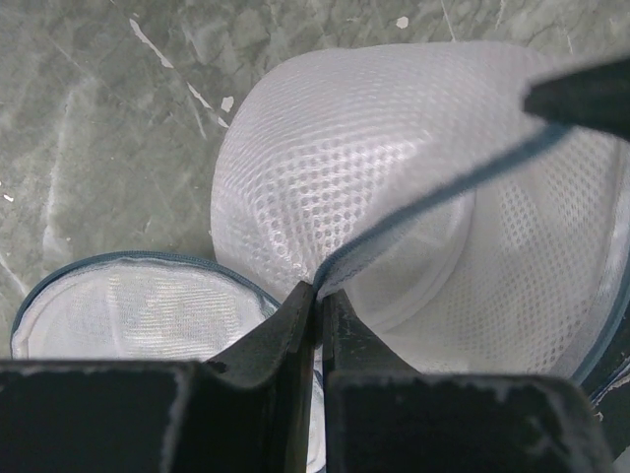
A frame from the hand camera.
I want to know how far the point at (353,182) is from the camera.
A. 10 in
B. 5 in
Answer: B.
Range to the point at (149,250)?
A. 10 in
B. 6 in
Answer: A.
Estimate the distance from the camera to the point at (615,173).
A. 19 in
B. 4 in
C. 11 in
D. 6 in
Answer: D.
Give me the direct distance from the point at (615,173) to the point at (357,446).
A. 10 in
B. 7 in
C. 15 in
Answer: B.
camera distance: the point at (357,446) less than the point at (337,226)?
A. No
B. Yes
Answer: B.
